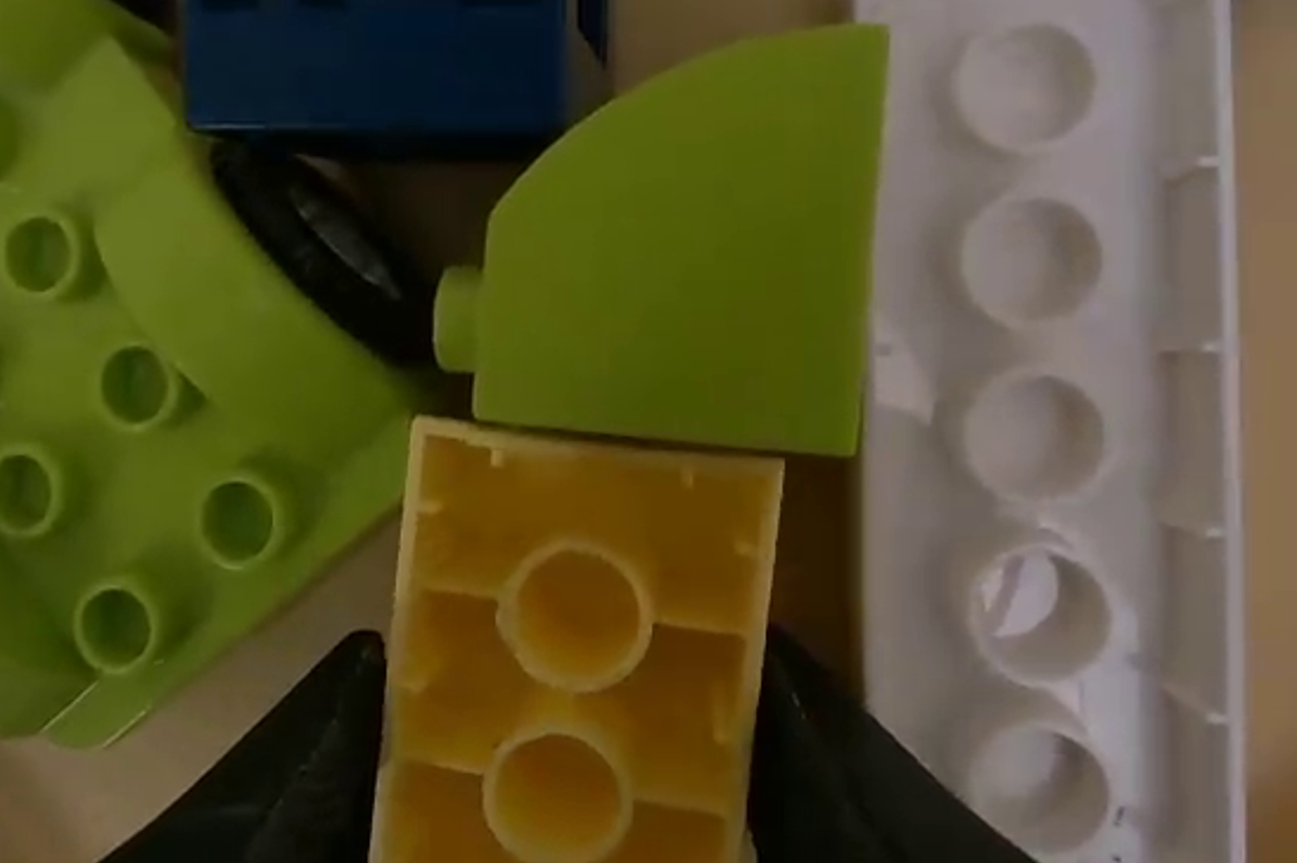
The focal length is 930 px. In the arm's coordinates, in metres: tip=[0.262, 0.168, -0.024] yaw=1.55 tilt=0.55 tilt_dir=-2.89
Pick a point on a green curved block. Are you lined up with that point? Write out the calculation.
Green curved block: at (693, 278)
Where the gripper would land: (563, 681)
Offset right in the image ~ 0.014 m
Offset up in the image ~ 0.037 m
Image right, in the arm's axes = (cos(yaw), sin(yaw)) = (cos(1.55), sin(1.55)) = (0.021, 1.000)
Image up, in the arm's axes = (-sin(yaw), cos(yaw)) = (-1.000, 0.021)
Move = offset right * image right + offset up * image up = 0.014 * (0.021, 1.000) + 0.037 * (-1.000, 0.021) = (-0.037, 0.015) m
Target = tip + move = (0.262, 0.168) + (-0.037, 0.015) = (0.225, 0.183) m
Distance to move = sqrt((-0.037)**2 + 0.015**2) = 0.040 m
Lined up (within 0.02 m)? 0.040 >= 0.02, so no
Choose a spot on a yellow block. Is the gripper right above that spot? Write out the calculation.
Yellow block: at (589, 475)
Where the gripper would land: (563, 681)
Offset right in the image ~ 0.006 m
Offset up in the image ~ 0.022 m
Image right, in the arm's axes = (cos(yaw), sin(yaw)) = (cos(1.55), sin(1.55)) = (0.021, 1.000)
Image up, in the arm's axes = (-sin(yaw), cos(yaw)) = (-1.000, 0.021)
Move = offset right * image right + offset up * image up = 0.006 * (0.021, 1.000) + 0.022 * (-1.000, 0.021) = (-0.022, 0.006) m
Target = tip + move = (0.262, 0.168) + (-0.022, 0.006) = (0.240, 0.174) m
Distance to move = sqrt((-0.022)**2 + 0.006**2) = 0.023 m
Lined up (within 0.02 m)? 0.023 >= 0.02, so no
